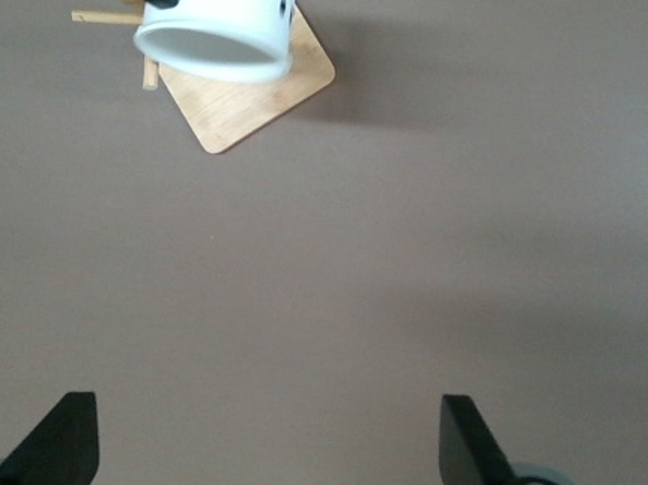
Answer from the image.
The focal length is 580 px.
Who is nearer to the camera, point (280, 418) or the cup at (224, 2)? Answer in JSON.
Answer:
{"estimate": "cup at (224, 2)"}
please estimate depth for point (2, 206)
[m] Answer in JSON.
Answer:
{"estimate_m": 0.65}
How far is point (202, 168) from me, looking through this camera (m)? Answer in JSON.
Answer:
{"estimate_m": 0.62}
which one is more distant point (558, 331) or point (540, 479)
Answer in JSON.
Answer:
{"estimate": "point (558, 331)"}
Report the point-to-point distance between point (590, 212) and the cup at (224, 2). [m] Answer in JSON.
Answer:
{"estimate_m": 0.44}
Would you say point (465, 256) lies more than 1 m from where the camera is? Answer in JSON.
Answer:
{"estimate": false}
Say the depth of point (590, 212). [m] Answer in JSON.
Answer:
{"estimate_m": 0.58}
